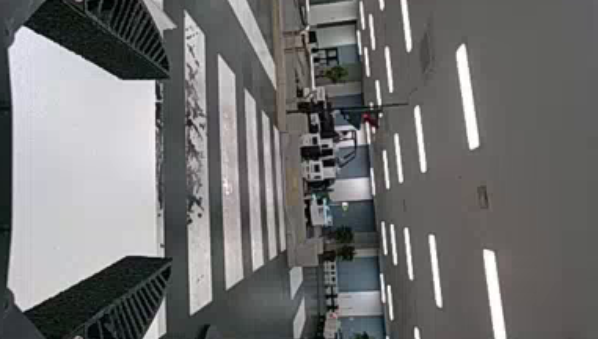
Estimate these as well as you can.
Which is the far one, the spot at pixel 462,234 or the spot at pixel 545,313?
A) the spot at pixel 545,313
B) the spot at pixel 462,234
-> B
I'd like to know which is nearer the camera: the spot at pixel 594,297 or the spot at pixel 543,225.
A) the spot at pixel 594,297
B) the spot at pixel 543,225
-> A
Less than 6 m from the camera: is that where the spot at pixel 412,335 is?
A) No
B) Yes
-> A
